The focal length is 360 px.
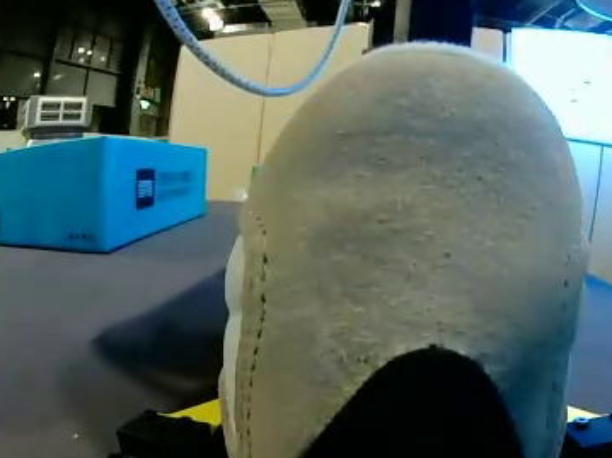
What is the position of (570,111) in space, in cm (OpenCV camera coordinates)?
(132.5, -66.2, 143.6)

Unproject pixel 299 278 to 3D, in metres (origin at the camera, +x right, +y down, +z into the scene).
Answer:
(-0.001, 0.008, 0.056)

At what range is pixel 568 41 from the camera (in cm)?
137.8

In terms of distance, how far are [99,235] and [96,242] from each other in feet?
0.03

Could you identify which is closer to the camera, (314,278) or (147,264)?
(314,278)

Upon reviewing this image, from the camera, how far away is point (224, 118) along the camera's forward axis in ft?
8.16

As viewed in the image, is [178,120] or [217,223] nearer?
[217,223]

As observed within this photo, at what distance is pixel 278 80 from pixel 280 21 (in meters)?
3.13

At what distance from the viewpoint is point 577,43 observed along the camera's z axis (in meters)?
1.34

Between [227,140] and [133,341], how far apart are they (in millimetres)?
2447

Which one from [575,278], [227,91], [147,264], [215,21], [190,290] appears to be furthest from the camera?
[215,21]

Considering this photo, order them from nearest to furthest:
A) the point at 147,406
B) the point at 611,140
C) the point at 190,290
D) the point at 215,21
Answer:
the point at 147,406
the point at 190,290
the point at 611,140
the point at 215,21

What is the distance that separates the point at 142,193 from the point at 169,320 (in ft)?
1.02

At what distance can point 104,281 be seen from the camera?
303mm

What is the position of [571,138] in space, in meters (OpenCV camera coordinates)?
(1.328, -0.509, 1.445)

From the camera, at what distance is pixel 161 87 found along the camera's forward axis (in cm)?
516.5

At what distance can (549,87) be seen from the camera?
1.50m

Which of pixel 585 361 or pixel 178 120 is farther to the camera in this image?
pixel 178 120

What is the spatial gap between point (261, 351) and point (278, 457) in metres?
0.02

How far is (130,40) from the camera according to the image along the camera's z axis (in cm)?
482.4

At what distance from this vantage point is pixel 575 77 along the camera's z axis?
139.0cm

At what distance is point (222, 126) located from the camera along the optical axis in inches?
98.36

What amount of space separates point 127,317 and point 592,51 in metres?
2.17
